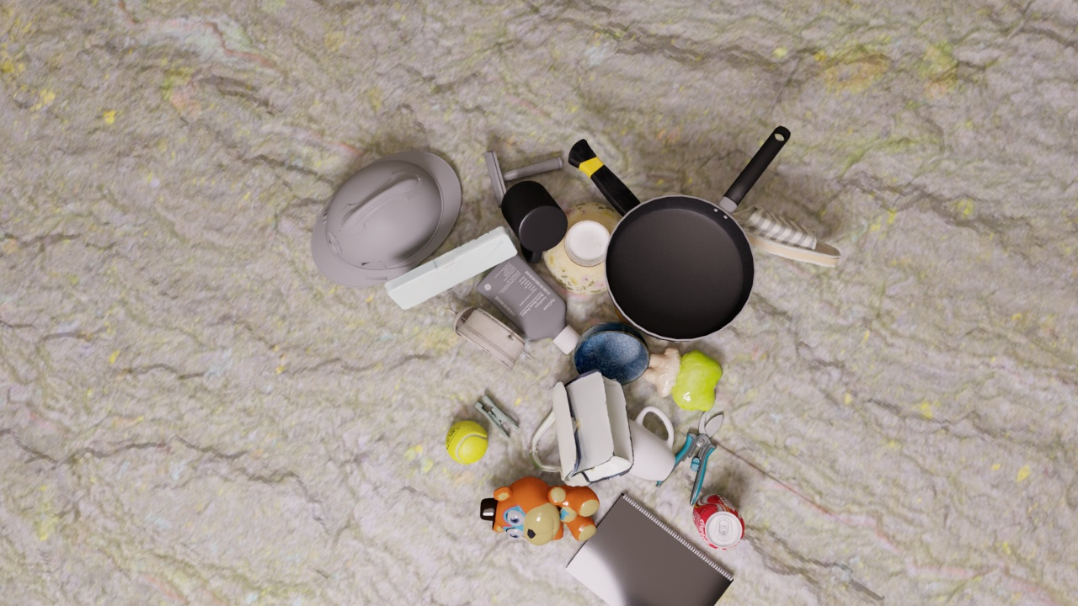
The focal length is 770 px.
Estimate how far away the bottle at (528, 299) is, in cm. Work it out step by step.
Edges: (492, 268), (574, 349)
True size ≈ 17.9 cm
Apparent size = sqrt((574 - 492)^2 + (349 - 268)^2) = 115 px
Depth = focal length * true size / apparent size = 770 * 17.9 / 115 = 119.9 cm
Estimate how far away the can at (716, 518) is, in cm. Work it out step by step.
Edges: (699, 499), (736, 544)
True size ≈ 8.5 cm
Apparent size = sqrt((736 - 699)^2 + (544 - 499)^2) = 58 px
Depth = focal length * true size / apparent size = 770 * 8.5 / 58 = 112.8 cm
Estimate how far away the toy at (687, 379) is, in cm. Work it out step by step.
Edges: (642, 375), (722, 374)
True size ≈ 12.1 cm
Apparent size = sqrt((722 - 642)^2 + (375 - 374)^2) = 80 px
Depth = focal length * true size / apparent size = 770 * 12.1 / 80 = 116.5 cm
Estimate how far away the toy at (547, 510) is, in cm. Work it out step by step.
Edges: (480, 503), (596, 524)
True size ≈ 17.6 cm
Apparent size = sqrt((596 - 480)^2 + (524 - 503)^2) = 118 px
Depth = focal length * true size / apparent size = 770 * 17.6 / 118 = 114.8 cm
